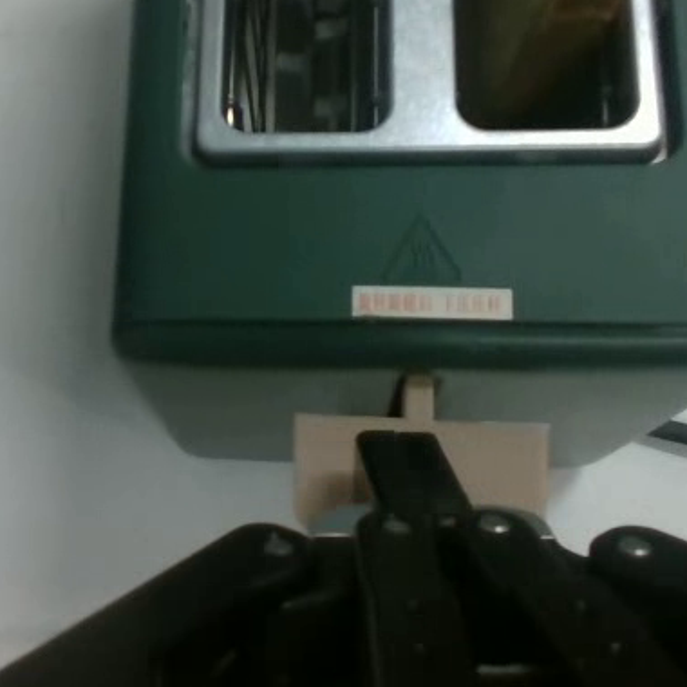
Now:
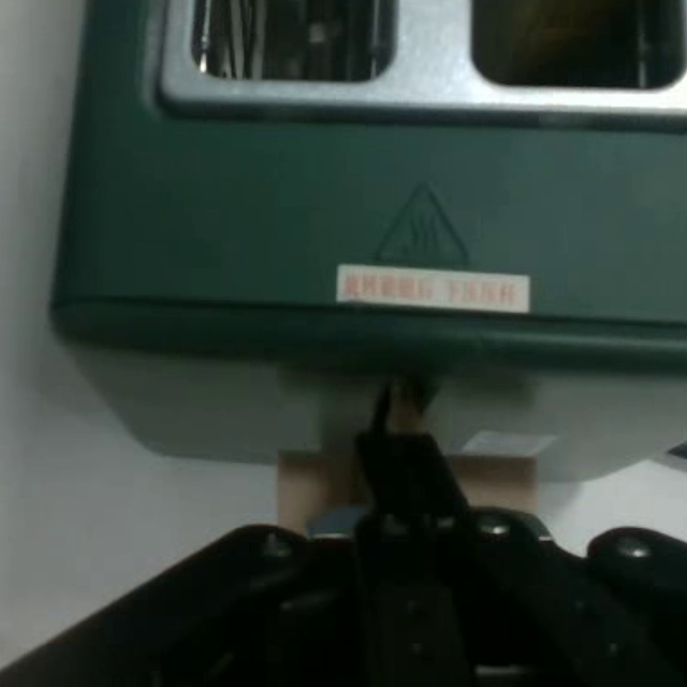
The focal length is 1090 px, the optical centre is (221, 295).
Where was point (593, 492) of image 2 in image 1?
[591, 476]
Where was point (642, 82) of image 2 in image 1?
[605, 118]
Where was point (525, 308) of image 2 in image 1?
[509, 316]
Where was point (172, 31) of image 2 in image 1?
[203, 93]
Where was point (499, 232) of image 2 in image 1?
[486, 253]
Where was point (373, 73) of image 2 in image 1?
[375, 121]
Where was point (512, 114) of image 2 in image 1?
[492, 154]
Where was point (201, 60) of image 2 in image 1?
[228, 114]
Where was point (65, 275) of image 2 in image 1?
[123, 304]
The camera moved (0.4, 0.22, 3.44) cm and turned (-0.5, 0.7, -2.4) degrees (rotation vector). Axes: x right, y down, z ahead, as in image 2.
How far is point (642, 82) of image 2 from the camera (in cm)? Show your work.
Match in image 1: (605, 118)
Lens distortion: small
With the camera's turn undone = (605, 118) rotated by (0.5, -0.7, 2.4) degrees = (598, 125)
Shift in x = 598 - 642 = -44 px
Pixels from centre = 598 - 221 = 377 px
Depth = (focal length · move right - pixels from centre · move ahead) / shift = (1090 · 0.4 - 377 · 3.44) / (-44) = (436 - 1296.88) / (-44) = -860.88 / (-44) = 19.6 cm
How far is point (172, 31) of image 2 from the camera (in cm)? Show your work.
Match in image 1: (203, 93)
Lens distortion: small
With the camera's turn undone = (203, 93) rotated by (0.5, -0.7, 2.4) degrees = (198, 82)
Shift in y = 82 - 31 = 51 px
Pixels from centre = 82 - 295 = -213 px
Depth = (focal length · move down - pixels from centre · move ahead) / shift = (1090 · 0.22 - (-213) · 3.44) / 51 = (239.8 - (-732.72)) / 51 = 972.52 / 51 = 19.1 cm
